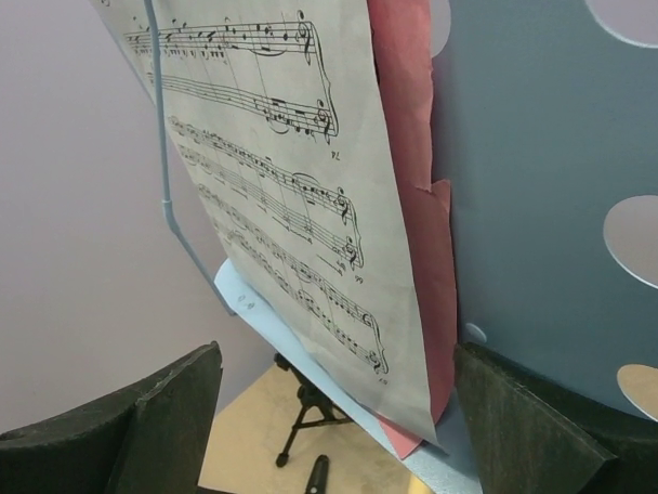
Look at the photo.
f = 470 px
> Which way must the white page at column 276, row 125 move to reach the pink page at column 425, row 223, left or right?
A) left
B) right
B
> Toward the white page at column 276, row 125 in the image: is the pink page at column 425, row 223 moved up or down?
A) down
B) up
B
